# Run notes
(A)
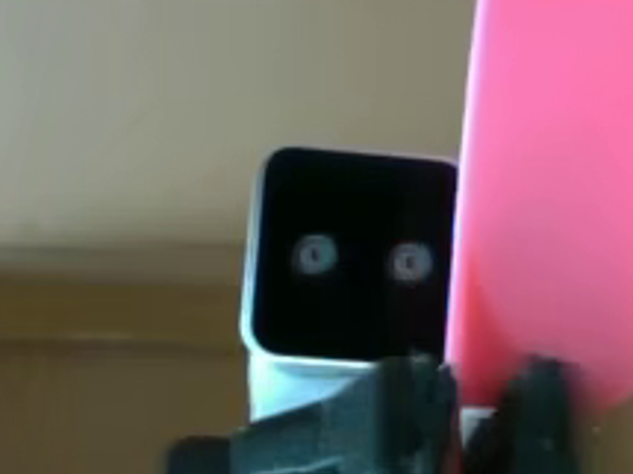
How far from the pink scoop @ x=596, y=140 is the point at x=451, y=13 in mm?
509
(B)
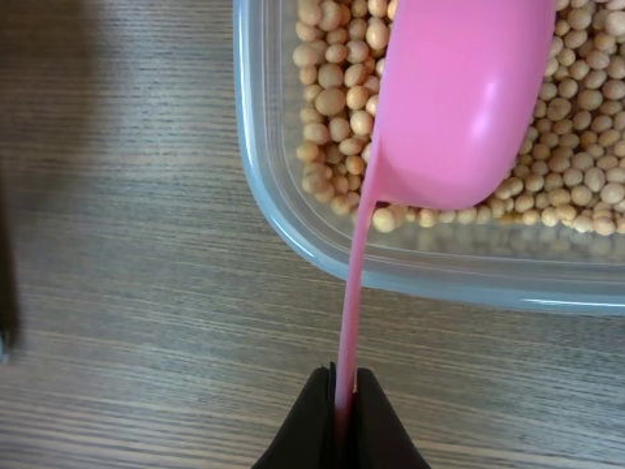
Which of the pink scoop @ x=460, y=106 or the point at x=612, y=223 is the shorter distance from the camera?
pink scoop @ x=460, y=106
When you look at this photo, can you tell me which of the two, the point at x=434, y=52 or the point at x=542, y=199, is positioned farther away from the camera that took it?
point at x=542, y=199
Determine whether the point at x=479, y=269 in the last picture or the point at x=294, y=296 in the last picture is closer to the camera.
point at x=479, y=269 in the last picture
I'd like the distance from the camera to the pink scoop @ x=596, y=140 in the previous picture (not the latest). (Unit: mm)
113
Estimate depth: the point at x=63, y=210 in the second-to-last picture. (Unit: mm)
859
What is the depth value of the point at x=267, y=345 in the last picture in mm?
204
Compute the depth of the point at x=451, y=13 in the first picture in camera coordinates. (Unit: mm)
604
